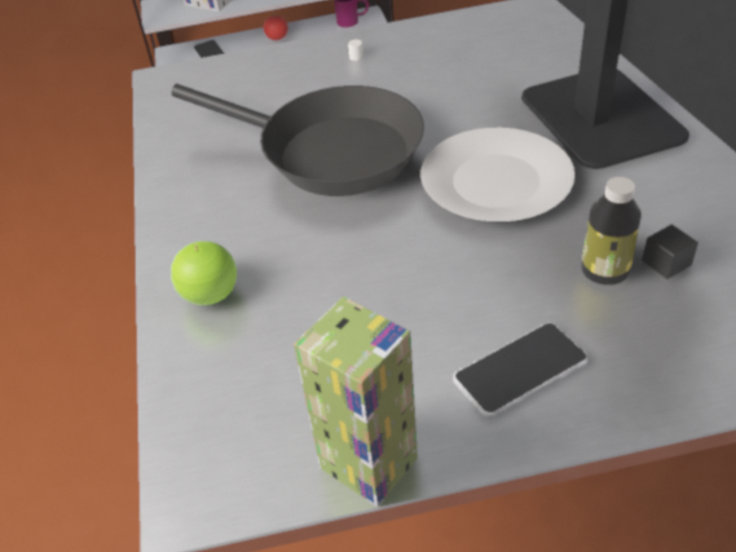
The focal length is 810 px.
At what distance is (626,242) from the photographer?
0.943 m

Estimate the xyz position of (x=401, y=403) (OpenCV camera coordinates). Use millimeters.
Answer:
(31, 117, 747)

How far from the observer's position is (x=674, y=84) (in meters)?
1.031

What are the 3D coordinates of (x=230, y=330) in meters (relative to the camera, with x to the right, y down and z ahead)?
(-0.167, 0.066, 0.983)

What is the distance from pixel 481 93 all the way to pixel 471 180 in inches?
8.83

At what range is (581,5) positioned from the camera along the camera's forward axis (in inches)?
46.63

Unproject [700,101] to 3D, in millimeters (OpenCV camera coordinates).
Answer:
(398, -210, 992)

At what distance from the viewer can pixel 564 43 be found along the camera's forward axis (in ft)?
4.553

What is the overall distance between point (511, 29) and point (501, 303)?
2.152ft

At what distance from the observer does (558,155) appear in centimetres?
114.7

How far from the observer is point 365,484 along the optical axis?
2.582 feet

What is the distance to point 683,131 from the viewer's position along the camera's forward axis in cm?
117.6

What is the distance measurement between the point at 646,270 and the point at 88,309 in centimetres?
160.5

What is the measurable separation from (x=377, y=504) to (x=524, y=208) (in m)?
0.466

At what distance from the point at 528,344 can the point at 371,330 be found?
0.287 m

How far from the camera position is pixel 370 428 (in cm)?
71.3

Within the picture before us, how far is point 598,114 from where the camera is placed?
118.7 centimetres
